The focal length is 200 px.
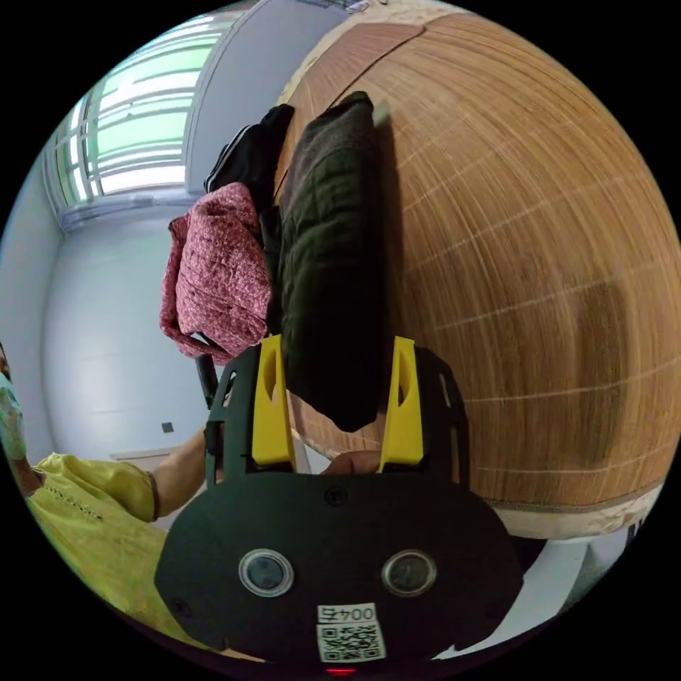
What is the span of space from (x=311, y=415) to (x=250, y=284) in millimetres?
395

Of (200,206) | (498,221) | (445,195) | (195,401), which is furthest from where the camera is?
(195,401)

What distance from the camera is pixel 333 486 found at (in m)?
0.048

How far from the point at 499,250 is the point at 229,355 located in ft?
2.822

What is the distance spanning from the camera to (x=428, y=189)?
0.155 m

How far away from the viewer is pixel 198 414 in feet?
5.674

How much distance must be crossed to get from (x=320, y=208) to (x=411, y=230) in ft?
0.328

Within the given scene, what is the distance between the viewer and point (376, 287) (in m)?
0.200

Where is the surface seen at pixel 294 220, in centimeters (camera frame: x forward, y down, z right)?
(22.6, -16.5, -6.4)

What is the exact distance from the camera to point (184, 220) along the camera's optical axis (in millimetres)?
555

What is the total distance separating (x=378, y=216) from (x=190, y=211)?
2.805ft

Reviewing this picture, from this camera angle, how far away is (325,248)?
183mm

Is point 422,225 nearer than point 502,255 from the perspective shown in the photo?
No

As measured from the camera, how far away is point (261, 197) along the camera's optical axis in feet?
1.725

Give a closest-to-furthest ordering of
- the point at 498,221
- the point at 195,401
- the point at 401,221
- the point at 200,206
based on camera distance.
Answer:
the point at 498,221 → the point at 401,221 → the point at 200,206 → the point at 195,401

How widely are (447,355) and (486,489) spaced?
0.470 feet

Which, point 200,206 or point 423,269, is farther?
point 200,206

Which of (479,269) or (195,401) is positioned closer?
(479,269)

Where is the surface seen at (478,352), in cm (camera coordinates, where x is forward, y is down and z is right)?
(14.5, 0.4, 11.5)

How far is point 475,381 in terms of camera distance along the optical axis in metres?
0.149

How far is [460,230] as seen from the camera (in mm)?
141

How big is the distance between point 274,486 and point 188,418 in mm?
2431

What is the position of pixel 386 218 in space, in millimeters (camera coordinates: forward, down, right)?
(206, -155, 52)
